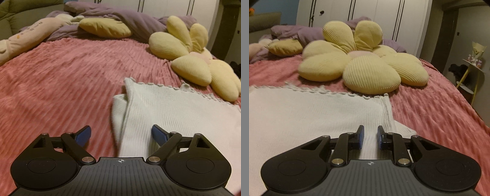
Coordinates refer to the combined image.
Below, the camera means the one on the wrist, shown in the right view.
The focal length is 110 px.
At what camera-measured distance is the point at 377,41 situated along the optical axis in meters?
0.520

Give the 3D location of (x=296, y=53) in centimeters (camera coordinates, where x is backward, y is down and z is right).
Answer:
(-51.2, -28.0, -43.3)

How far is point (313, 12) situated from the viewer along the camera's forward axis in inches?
56.16

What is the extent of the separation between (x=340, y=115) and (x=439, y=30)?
4110 millimetres

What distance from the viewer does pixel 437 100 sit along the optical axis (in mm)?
277

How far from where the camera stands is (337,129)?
5.50 inches

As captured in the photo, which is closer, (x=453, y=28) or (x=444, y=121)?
(x=444, y=121)

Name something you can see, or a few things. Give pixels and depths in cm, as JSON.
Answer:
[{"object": "yellow flower pillow", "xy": [363, 68], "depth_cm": 26.9}]

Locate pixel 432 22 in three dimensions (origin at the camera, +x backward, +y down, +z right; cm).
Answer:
(-252.8, -257.6, 200.9)

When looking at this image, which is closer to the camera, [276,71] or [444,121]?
[444,121]

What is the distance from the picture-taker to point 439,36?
2.670 meters

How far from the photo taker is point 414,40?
162.4cm

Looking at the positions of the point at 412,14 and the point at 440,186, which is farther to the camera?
the point at 412,14

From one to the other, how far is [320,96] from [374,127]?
0.402 ft

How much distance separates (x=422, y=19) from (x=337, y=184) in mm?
2158

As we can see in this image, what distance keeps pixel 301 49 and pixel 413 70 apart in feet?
2.008

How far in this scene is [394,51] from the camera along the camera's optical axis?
613mm

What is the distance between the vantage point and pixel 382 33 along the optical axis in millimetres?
521
